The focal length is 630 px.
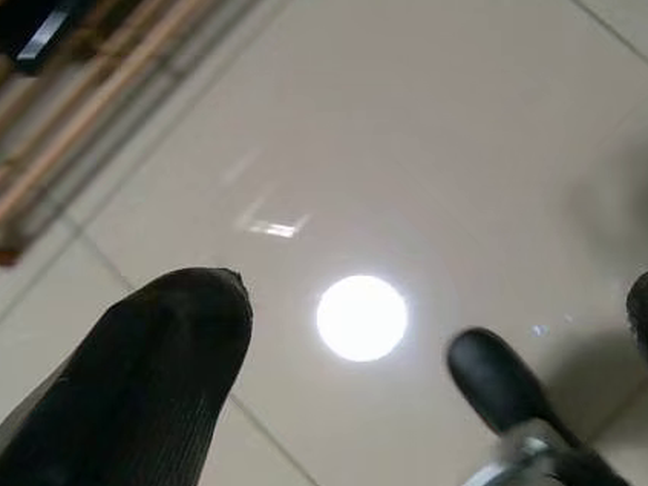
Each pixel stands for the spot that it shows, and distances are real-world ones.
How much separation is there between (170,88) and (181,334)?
678 mm

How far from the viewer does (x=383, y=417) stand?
672 mm

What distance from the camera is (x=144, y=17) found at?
67.9 centimetres

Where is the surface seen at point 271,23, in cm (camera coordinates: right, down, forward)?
(-5.6, -23.9, 68.4)

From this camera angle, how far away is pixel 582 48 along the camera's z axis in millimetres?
635

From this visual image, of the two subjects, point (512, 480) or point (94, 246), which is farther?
point (94, 246)

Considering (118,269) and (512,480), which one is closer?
(512,480)

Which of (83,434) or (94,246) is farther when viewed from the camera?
(94,246)

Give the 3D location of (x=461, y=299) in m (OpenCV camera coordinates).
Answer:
(0.148, 0.061, 0.656)

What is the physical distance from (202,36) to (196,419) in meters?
0.68

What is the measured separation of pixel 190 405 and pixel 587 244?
618mm

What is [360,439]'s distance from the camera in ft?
2.22

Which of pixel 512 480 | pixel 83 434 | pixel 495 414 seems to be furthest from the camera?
pixel 495 414

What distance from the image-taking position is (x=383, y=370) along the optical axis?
674 mm

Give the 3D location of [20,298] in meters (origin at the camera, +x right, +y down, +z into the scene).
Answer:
(-0.351, 0.064, 0.770)

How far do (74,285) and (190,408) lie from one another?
2.374 ft

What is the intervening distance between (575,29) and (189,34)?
0.42 m

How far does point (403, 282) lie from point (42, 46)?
0.42 m

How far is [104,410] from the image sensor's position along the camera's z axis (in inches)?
2.56

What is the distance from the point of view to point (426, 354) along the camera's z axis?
26.11 inches

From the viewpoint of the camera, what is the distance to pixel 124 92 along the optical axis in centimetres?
72.5

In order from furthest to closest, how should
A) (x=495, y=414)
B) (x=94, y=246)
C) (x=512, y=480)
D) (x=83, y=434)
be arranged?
(x=94, y=246), (x=495, y=414), (x=512, y=480), (x=83, y=434)

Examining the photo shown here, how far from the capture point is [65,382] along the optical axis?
2.70 inches
